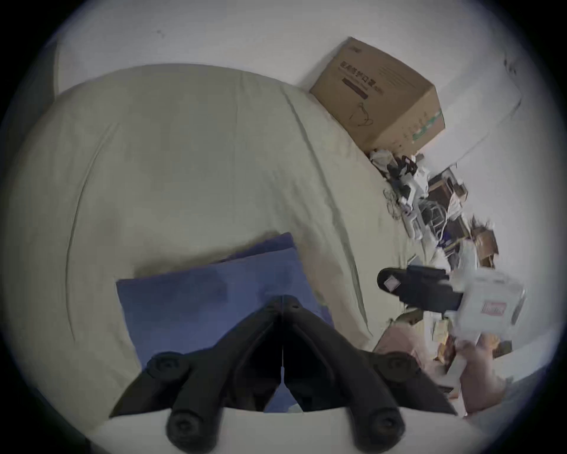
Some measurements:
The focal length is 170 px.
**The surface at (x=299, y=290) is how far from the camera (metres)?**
0.22 metres

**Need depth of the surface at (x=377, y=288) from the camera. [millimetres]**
314 millimetres

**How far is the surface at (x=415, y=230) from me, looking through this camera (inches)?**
22 inches

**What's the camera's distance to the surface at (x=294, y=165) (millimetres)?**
362 millimetres

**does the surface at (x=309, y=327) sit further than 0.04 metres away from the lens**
yep

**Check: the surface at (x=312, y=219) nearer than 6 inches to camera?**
nope

